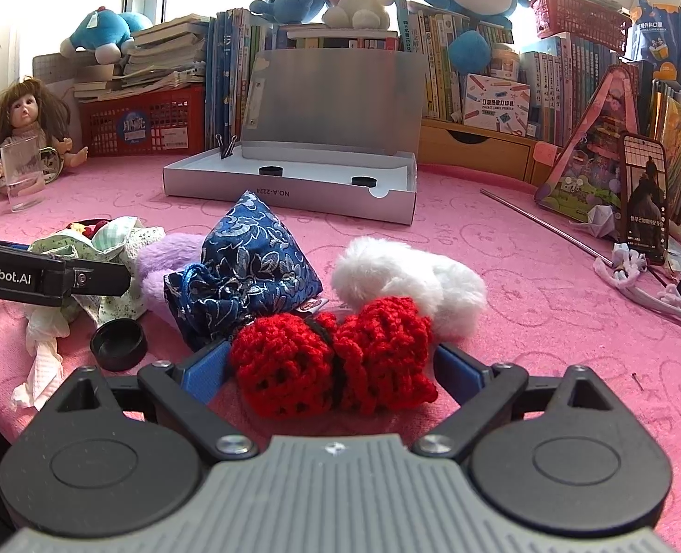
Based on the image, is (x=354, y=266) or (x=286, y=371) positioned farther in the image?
(x=354, y=266)

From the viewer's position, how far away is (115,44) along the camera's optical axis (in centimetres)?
51.0

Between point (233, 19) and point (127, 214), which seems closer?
point (127, 214)

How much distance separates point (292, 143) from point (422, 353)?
49.0 centimetres

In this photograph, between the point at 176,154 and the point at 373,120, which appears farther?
the point at 176,154

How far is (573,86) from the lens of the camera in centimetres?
45.9

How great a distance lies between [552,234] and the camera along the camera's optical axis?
0.36 m

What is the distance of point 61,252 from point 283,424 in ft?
0.52

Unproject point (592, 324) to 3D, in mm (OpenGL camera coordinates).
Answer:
(191, -39, -210)

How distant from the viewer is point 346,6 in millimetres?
520

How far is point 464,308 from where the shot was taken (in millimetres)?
172

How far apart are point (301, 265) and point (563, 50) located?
2.049ft

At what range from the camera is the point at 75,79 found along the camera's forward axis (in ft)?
1.80

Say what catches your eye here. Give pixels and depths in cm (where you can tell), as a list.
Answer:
- glass (22,174)
- metal rod (540,221): 38.7 cm
- crumpled tissue (43,361)
- blue patterned pouch (252,267): 17.0 cm
- doll (29,114)
- red crochet bow (336,356): 13.2 cm

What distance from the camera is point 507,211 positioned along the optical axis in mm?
422

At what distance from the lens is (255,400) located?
129 mm

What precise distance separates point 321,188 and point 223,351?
0.24 meters

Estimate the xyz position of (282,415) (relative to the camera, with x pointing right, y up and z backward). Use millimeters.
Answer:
(-23, -56, -131)
